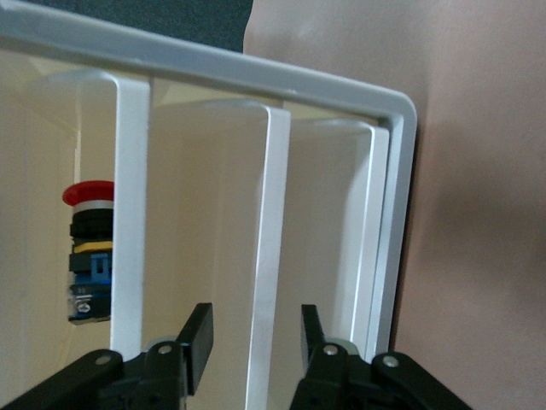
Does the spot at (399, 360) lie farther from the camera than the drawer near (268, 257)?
No.

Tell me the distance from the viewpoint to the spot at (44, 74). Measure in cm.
14.3

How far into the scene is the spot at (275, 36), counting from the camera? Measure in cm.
41.3

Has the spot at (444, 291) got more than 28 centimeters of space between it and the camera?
No.

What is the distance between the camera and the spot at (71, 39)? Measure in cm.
12.1

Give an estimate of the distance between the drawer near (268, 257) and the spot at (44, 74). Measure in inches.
5.1

